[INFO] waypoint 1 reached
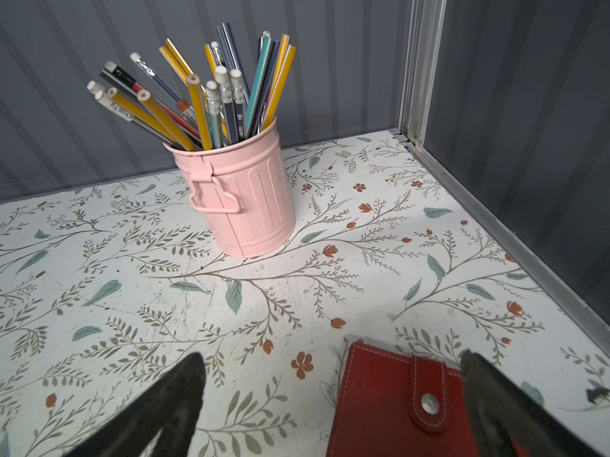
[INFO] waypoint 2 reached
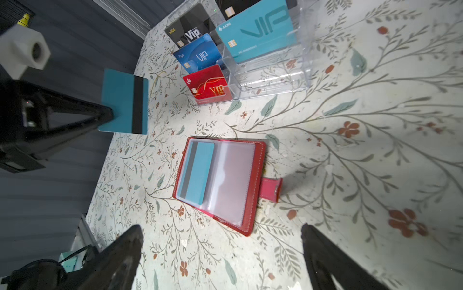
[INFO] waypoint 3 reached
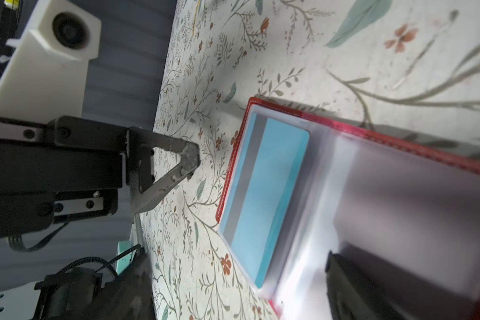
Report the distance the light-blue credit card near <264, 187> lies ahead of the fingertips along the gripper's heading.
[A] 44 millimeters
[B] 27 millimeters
A

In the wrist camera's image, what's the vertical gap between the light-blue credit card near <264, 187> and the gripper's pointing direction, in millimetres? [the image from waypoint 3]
up: 5 millimeters

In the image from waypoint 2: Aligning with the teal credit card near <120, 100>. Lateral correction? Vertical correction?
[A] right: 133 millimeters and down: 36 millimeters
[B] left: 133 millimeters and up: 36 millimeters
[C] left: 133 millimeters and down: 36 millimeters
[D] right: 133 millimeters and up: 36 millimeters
B

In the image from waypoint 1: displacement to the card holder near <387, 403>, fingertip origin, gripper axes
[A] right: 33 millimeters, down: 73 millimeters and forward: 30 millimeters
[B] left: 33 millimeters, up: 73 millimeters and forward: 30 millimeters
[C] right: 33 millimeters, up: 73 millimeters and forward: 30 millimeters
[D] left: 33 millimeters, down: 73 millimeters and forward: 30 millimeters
A

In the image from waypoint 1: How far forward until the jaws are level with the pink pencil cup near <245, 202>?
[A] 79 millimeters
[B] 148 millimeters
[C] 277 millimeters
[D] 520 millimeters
B

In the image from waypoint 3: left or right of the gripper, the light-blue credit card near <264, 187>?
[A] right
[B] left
A

